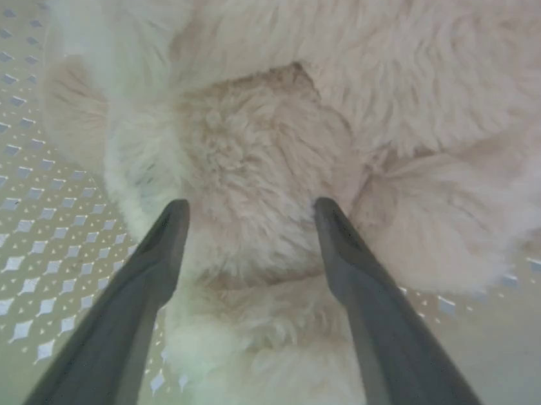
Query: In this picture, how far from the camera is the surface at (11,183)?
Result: Relative to the camera, the surface at (11,183) sits at a depth of 15.2 cm.
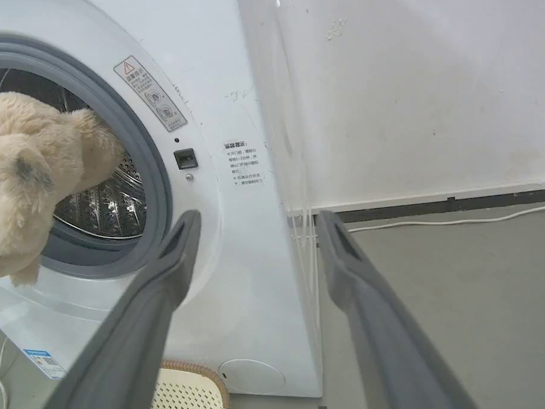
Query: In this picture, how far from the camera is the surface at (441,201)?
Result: Relative to the camera, the surface at (441,201) sits at a depth of 85.5 cm.
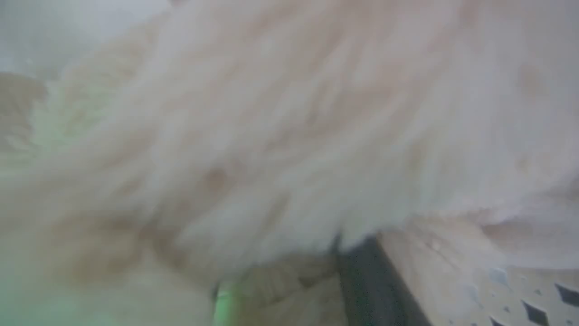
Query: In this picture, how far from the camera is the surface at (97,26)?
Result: Relative to the camera, the surface at (97,26) sits at a depth of 12.1 cm.
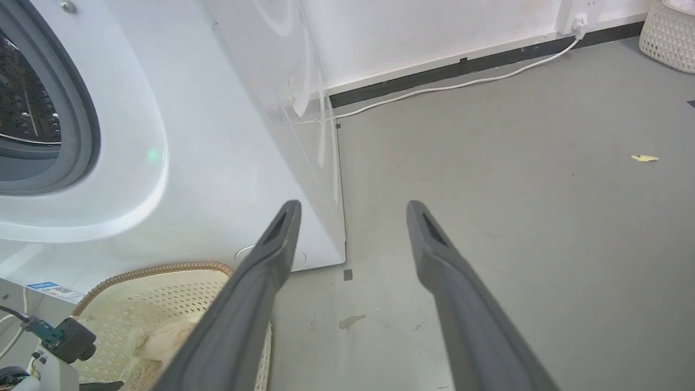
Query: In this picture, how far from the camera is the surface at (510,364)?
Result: Relative to the camera, the surface at (510,364) sits at a depth of 5.5 cm.
